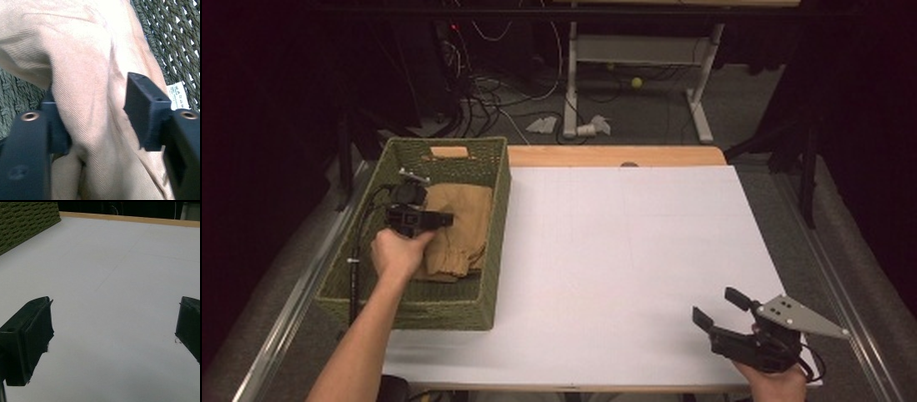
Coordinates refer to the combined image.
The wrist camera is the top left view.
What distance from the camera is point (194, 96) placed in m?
0.168

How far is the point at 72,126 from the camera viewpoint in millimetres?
84

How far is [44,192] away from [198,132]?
0.058 metres

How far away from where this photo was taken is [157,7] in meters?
0.187

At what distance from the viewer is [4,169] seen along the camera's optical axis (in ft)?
0.167

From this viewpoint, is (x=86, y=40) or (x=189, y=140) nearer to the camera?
(x=189, y=140)

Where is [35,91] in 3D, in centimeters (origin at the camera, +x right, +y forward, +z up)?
(-6.1, 16.7, 0.8)

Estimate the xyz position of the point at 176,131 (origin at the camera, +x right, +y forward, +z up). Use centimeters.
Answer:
(3.0, 7.3, -1.2)

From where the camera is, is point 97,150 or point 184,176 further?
point 97,150

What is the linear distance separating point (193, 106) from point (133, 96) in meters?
0.099

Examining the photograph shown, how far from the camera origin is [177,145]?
7.2cm

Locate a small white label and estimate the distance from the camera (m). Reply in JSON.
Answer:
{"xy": [179, 95], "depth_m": 0.182}

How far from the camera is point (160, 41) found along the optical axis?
19.6 centimetres

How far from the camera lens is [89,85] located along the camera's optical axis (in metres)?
0.091

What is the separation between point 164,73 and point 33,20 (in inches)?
5.85

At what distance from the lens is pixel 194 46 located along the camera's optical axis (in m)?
0.156

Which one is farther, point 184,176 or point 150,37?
point 150,37

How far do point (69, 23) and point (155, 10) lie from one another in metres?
0.126
